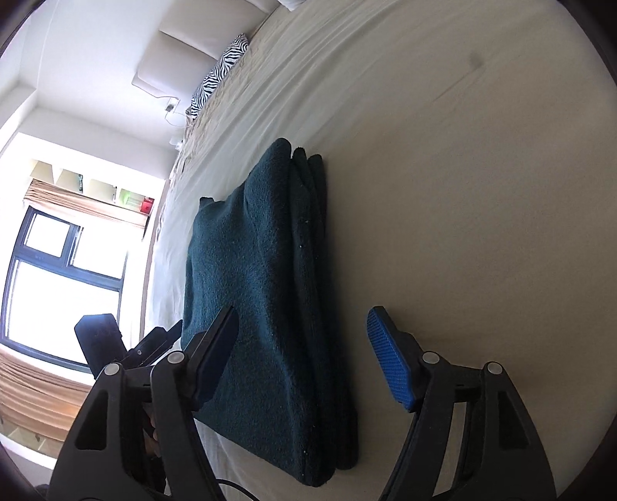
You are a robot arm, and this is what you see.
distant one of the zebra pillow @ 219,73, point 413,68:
zebra pillow @ 219,73
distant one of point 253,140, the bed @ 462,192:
point 253,140
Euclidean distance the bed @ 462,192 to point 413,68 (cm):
13.4
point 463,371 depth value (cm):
6.4
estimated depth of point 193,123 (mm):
1244
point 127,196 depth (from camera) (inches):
82.2
